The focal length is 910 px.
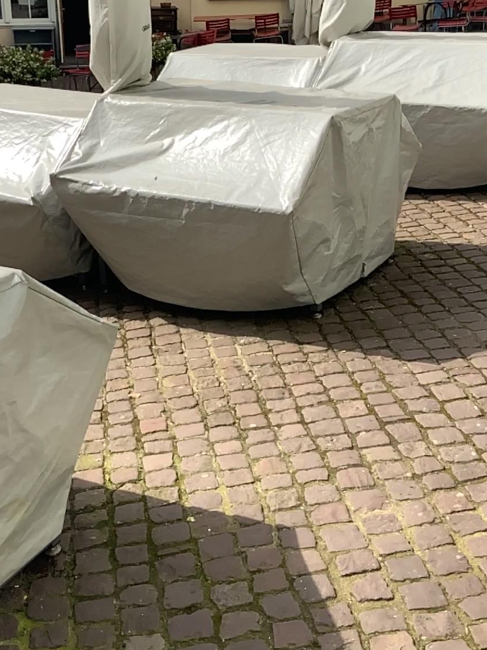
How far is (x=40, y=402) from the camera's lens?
2242 millimetres

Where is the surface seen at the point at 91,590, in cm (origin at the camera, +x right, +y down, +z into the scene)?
(-39, 67, 235)

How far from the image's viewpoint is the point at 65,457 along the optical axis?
2437mm

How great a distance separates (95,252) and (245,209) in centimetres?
93

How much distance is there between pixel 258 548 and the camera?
246 centimetres

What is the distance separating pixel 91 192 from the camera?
394 centimetres

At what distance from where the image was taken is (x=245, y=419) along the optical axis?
3.15 m

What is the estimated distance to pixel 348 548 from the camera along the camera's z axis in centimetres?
242

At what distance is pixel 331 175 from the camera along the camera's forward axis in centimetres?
384

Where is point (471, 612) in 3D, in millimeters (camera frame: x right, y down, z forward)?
(517, 648, 2164)

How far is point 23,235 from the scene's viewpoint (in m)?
4.25

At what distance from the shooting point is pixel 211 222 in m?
3.67

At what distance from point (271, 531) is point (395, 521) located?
1.09 ft

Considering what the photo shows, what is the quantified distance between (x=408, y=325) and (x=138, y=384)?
1138 millimetres

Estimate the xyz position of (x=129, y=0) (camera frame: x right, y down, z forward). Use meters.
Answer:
(-0.54, -1.55, 4.25)
